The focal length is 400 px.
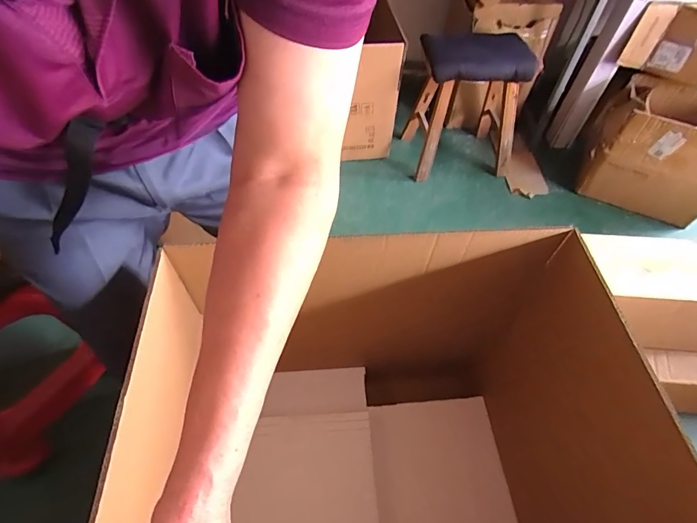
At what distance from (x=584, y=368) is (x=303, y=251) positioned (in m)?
0.50

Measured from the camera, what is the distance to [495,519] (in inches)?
29.75

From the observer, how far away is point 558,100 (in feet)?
4.51

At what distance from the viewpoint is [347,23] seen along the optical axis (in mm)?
227

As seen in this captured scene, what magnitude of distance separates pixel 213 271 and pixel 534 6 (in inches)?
56.21

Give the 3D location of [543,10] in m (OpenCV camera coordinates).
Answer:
(0.612, -0.789, 1.262)

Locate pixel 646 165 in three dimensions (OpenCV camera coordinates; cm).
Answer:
(83.0, -26.7, 111.9)

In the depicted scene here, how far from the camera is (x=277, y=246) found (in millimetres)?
286

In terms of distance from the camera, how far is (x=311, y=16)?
8.33 inches

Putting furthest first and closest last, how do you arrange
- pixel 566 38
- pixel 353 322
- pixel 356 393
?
pixel 566 38, pixel 353 322, pixel 356 393

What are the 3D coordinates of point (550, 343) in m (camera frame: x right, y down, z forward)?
(0.332, 0.134, 0.659)

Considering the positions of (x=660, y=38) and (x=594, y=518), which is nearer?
(x=594, y=518)

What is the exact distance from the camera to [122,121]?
1.228 ft

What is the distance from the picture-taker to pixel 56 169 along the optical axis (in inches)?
15.43

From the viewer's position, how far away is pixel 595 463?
60.1 centimetres

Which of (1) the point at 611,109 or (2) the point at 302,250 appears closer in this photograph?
(2) the point at 302,250

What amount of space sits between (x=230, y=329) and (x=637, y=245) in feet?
2.96

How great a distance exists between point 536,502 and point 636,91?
3.838 feet

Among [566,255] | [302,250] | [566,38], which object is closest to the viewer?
[302,250]

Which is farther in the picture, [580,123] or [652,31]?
[580,123]

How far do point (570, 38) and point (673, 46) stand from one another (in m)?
0.38

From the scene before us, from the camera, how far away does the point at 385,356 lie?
917 millimetres

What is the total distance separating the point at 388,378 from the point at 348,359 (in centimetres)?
12.9
